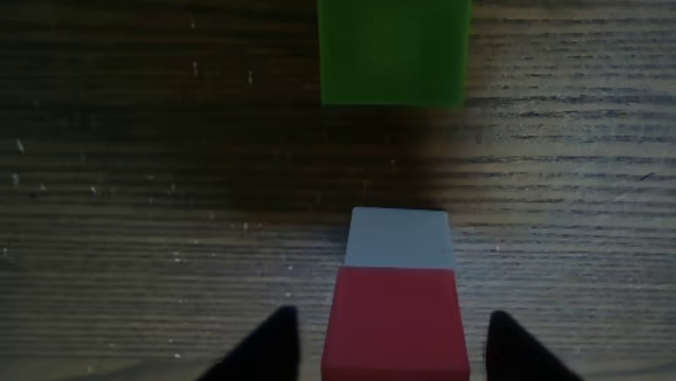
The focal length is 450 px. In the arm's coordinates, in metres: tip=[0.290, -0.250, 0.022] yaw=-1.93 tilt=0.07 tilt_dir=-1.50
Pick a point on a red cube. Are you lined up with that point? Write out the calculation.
Red cube: pixel (396, 344)
Spot straight below the gripper: (388, 247)
Offset right in the image: about 0.001 m
Offset up in the image: about 0.012 m (measured in the arm's xy plane; from this camera angle, the point appears below the landing spot)
Image right, in the arm's axes = (cos(yaw), sin(yaw)) = (cos(-1.93), sin(-1.93)) = (-0.352, -0.936)
Image up, in the arm's axes = (-sin(yaw), cos(yaw)) = (0.936, -0.352)
Move = offset right * image right + offset up * image up = 0.001 * (-0.352, -0.936) + 0.012 * (0.936, -0.352) = (0.011, -0.005) m
Goal = tip + move = (0.290, -0.250) + (0.011, -0.005) = (0.301, -0.255) m
Length of the move = sqrt(0.011^2 + (-0.005)^2) = 0.012 m
Lined up (within 0.02 m)? 0.012 < 0.02, so yes
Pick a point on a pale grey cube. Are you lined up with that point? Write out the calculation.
Pale grey cube: pixel (398, 239)
Spot straight below the gripper: (388, 247)
Offset right in the image: about 0.003 m
Offset up in the image: about 0.013 m
Image right, in the arm's axes = (cos(yaw), sin(yaw)) = (cos(-1.93), sin(-1.93)) = (-0.352, -0.936)
Image up, in the arm's axes = (-sin(yaw), cos(yaw)) = (0.936, -0.352)
Move = offset right * image right + offset up * image up = 0.003 * (-0.352, -0.936) + 0.013 * (0.936, -0.352) = (0.011, -0.007) m
Goal = tip + move = (0.290, -0.250) + (0.011, -0.007) = (0.301, -0.257) m
Length of the move = sqrt(0.011^2 + (-0.007)^2) = 0.013 m
Lined up (within 0.02 m)? 0.013 < 0.02, so yes
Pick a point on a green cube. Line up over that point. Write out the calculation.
Green cube: pixel (394, 25)
Spot straight below the gripper: (388, 247)
Offset right in the image: about 0.002 m
Offset up in the image: about 0.064 m
Image right, in the arm's axes = (cos(yaw), sin(yaw)) = (cos(-1.93), sin(-1.93)) = (-0.352, -0.936)
Image up, in the arm's axes = (-sin(yaw), cos(yaw)) = (0.936, -0.352)
Move = offset right * image right + offset up * image up = 0.002 * (-0.352, -0.936) + 0.064 * (0.936, -0.352) = (0.059, -0.024) m
Goal = tip + move = (0.290, -0.250) + (0.059, -0.024) = (0.349, -0.274) m
Length of the move = sqrt(0.059^2 + (-0.024)^2) = 0.064 m
Lined up before moving (within 0.02 m)? 0.064 >= 0.02, so no
